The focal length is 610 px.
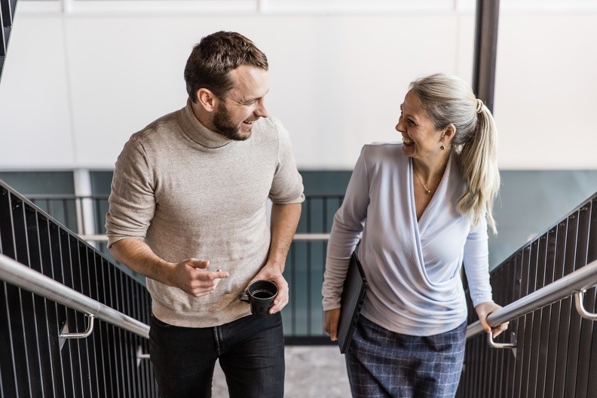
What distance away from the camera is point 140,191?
5.62 feet

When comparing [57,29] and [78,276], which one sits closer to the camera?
[78,276]

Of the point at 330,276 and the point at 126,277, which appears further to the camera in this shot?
the point at 126,277

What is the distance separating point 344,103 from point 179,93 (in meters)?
1.12

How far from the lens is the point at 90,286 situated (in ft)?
7.03

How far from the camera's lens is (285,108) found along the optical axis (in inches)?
163

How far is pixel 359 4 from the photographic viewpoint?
3930 mm

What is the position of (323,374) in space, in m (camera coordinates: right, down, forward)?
(0.16, 1.10, 3.85)

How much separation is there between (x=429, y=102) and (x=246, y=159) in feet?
1.81

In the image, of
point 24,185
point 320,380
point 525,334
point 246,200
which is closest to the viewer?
point 246,200

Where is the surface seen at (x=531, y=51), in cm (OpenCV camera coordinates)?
(151, -96, 397)

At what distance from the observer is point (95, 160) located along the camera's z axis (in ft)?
14.1

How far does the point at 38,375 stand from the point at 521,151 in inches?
135

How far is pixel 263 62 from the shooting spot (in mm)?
1710

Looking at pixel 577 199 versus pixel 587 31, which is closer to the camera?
pixel 587 31

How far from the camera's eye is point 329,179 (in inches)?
186

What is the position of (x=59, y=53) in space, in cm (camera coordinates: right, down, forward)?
(-157, -95, 402)

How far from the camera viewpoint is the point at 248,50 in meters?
1.68

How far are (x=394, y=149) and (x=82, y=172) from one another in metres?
3.26

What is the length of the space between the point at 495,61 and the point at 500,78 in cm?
50

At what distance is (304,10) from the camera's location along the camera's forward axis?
3980 millimetres

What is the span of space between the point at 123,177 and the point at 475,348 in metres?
2.07

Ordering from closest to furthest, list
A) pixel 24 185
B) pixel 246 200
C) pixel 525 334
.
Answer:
pixel 246 200
pixel 525 334
pixel 24 185
